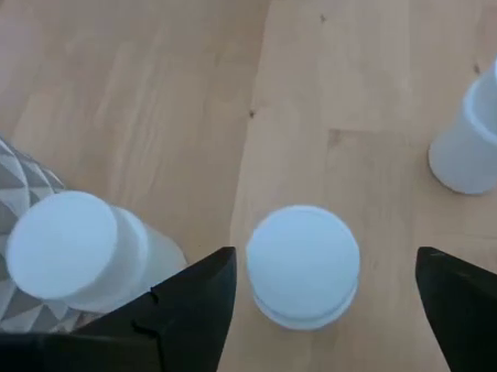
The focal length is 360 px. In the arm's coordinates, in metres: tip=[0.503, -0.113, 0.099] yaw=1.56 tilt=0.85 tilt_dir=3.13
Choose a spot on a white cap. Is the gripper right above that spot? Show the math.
White cap: at (302, 245)
Going straight down, the gripper lands at: (323, 267)
Error right in the picture ≈ -0.006 m
Error up in the picture ≈ 0.007 m
Picture right, in the arm's axes = (cos(yaw), sin(yaw)) = (cos(1.56), sin(1.56)) = (0.011, 1.000)
Picture up, in the arm's axes = (-sin(yaw), cos(yaw)) = (-1.000, 0.011)
Move = error right × picture right + error up × picture up = -0.006 × (0.011, 1.000) + 0.007 × (-1.000, 0.011) = (-0.007, -0.006) m
New position = tip + move = (0.503, -0.113) + (-0.007, -0.006) = (0.496, -0.119) m
Length of the move = √((-0.007)² + (-0.006)²) = 0.009 m
Lined up (within 0.02 m)? 0.009 < 0.02, so yes
